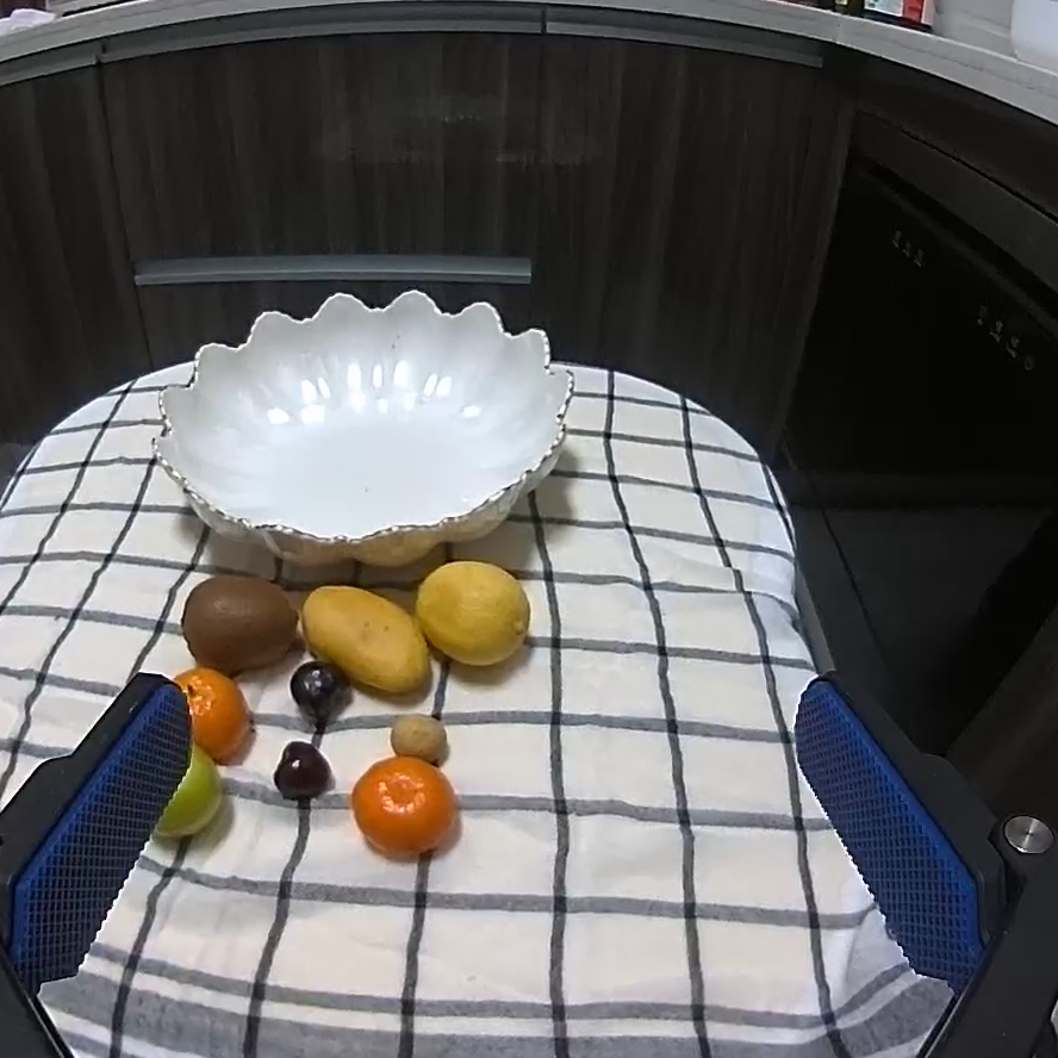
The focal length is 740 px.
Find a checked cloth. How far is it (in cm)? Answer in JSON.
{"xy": [649, 978], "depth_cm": 25.2}
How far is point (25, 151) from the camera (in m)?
0.852
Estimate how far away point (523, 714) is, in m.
0.369
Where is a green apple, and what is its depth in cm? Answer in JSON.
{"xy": [199, 811], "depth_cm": 28.3}
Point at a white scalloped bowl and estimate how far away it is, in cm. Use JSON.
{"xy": [372, 435], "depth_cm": 55.7}
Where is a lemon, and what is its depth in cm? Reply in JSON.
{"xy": [471, 608], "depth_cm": 36.9}
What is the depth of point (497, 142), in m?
0.870
